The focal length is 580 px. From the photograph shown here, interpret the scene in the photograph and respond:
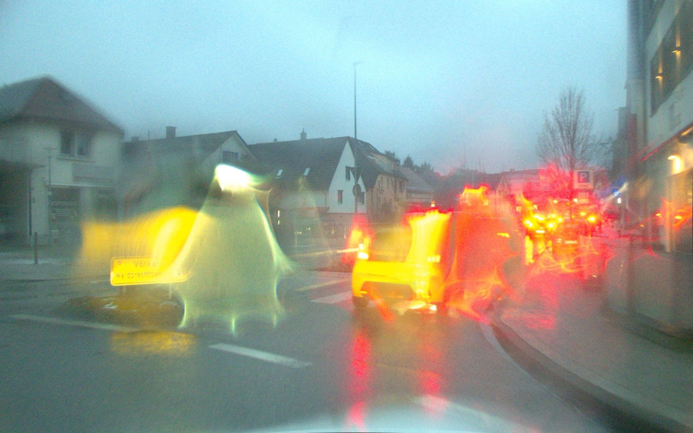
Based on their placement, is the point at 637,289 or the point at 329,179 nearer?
the point at 637,289

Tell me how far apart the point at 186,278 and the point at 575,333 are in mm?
6320

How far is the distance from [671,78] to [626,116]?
830cm

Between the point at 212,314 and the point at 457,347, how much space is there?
162 inches

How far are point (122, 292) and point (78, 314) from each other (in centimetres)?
73

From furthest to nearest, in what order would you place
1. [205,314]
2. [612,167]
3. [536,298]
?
[612,167], [536,298], [205,314]

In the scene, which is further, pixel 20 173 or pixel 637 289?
pixel 20 173

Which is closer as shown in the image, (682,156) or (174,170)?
(682,156)

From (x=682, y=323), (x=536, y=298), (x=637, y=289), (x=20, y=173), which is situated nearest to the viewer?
(x=682, y=323)

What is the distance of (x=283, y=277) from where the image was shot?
600 inches

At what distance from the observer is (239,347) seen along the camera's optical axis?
279 inches

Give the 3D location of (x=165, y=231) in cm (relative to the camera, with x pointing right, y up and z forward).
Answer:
(-719, -67, 2241)

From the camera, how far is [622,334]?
296 inches

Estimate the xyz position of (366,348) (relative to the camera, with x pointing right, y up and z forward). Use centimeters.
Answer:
(24, -211, 956)

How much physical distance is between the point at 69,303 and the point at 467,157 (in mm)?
44253

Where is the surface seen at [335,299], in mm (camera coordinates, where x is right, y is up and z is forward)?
(-333, -1633, 11577)

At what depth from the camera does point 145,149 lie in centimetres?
4901

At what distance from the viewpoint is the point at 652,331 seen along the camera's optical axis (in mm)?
7259

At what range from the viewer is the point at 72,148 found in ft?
107

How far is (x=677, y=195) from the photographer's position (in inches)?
635

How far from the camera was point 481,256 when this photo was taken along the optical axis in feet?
69.2

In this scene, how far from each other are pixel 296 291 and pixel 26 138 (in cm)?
2442

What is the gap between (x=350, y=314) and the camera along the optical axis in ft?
32.2
